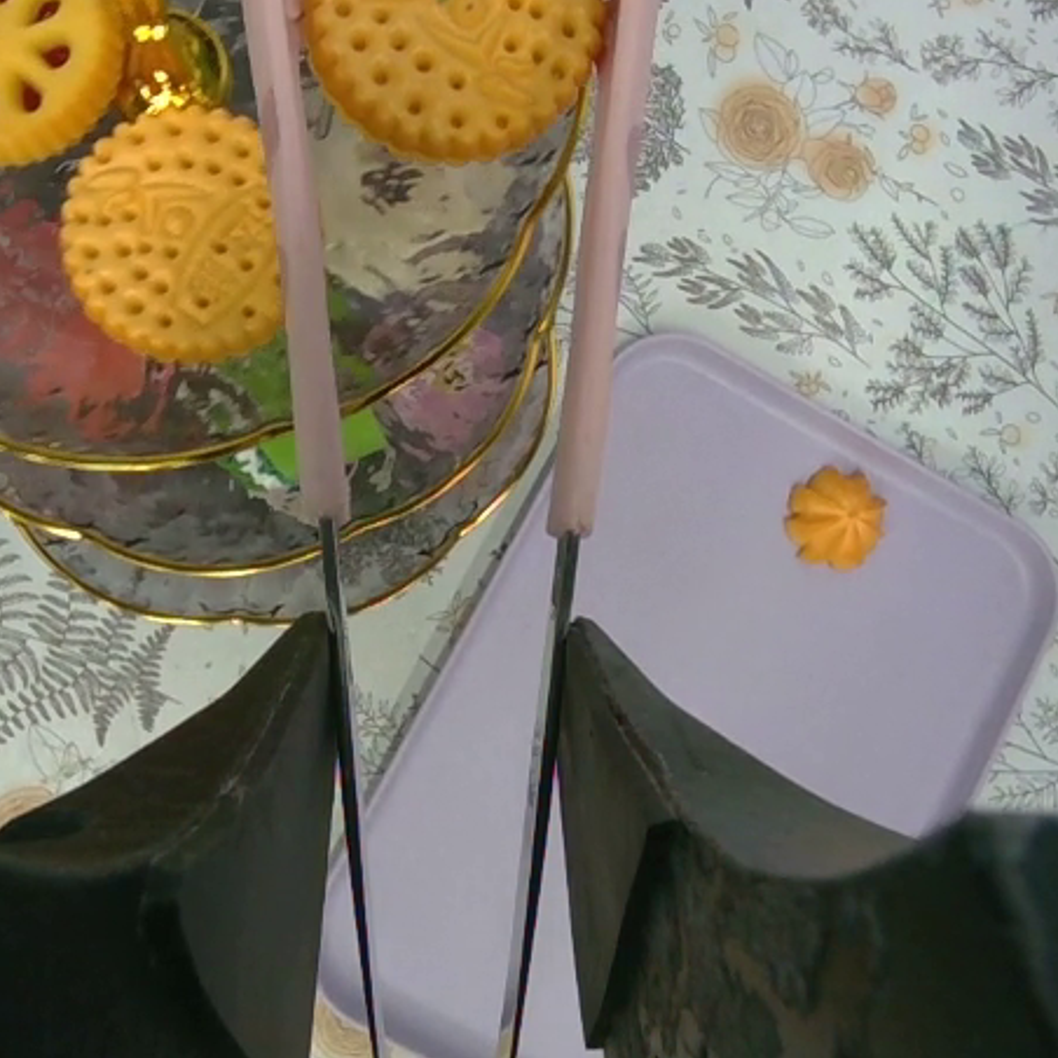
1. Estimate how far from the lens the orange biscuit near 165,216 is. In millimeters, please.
about 162mm
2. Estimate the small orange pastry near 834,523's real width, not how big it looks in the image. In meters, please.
about 0.039m
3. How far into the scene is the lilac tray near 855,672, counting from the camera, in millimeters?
about 427mm
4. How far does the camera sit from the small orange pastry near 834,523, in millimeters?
about 421mm
